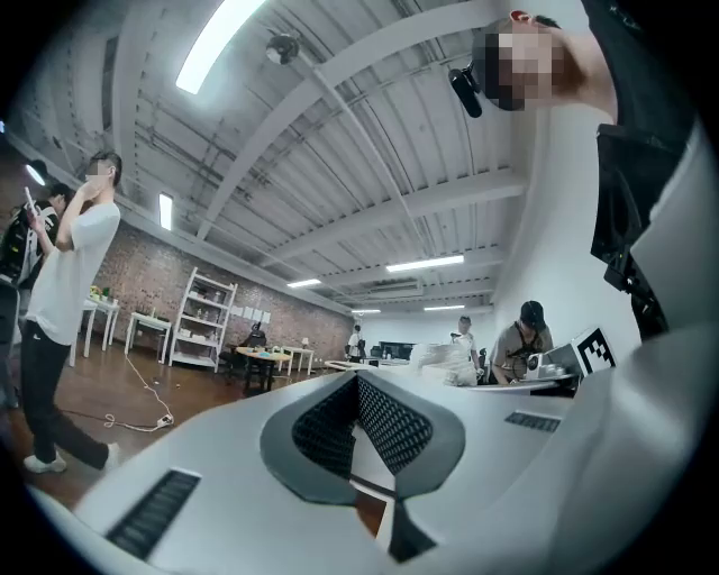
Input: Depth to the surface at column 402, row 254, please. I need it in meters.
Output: 3.460m
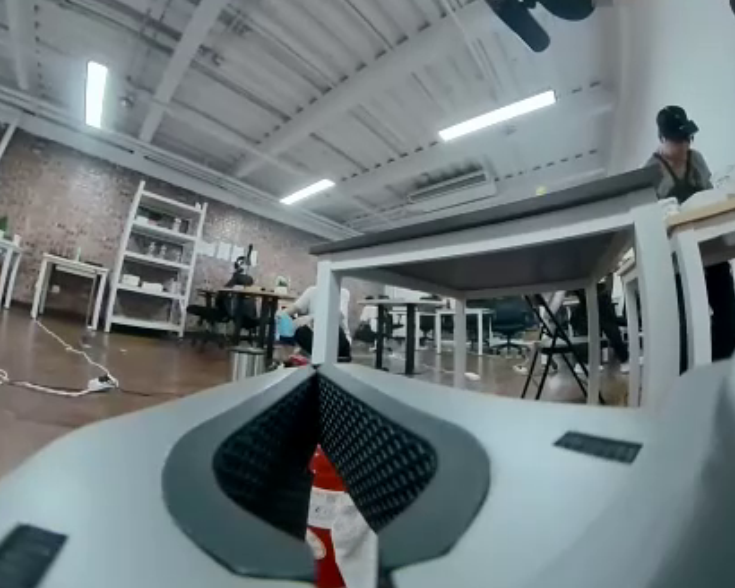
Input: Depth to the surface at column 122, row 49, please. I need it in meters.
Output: 1.315m
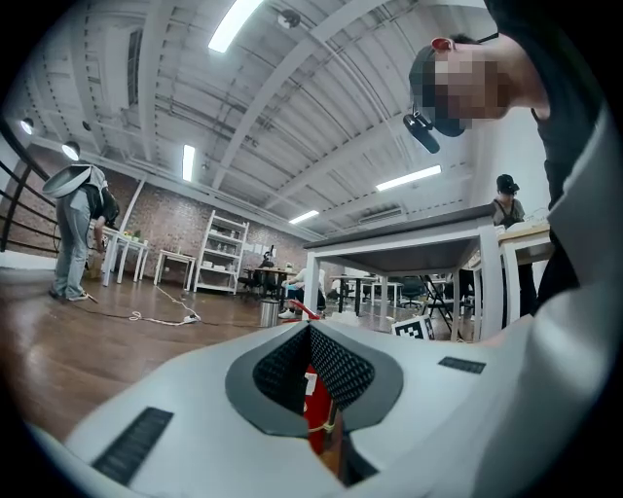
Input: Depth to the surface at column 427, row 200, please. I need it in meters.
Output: 3.527m
